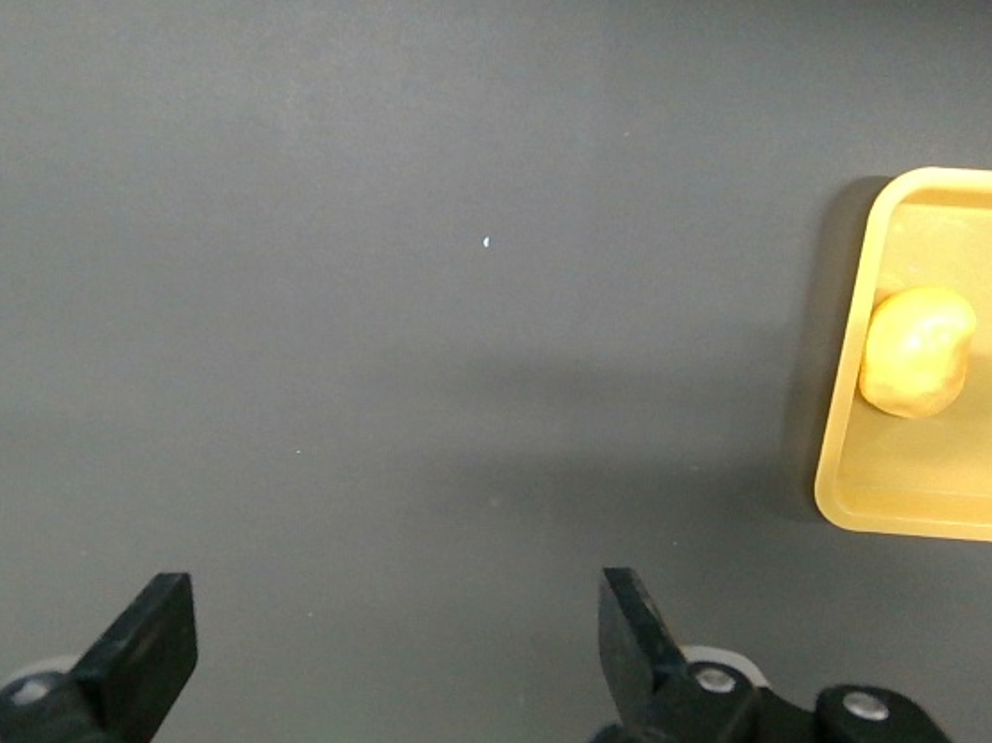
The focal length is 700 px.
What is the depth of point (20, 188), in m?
0.513
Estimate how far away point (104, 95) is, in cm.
49.6
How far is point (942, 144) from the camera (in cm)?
47.8
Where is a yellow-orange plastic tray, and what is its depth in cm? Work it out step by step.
Pixel: (896, 475)
Edge pixels: (912, 172), (912, 532)
Apparent size = 532 - 172 = 360 px
True size ≈ 26.2 cm
Distance from the camera = focal length × true size / apparent size = 700 × 26.2 / 360 = 50.9 cm
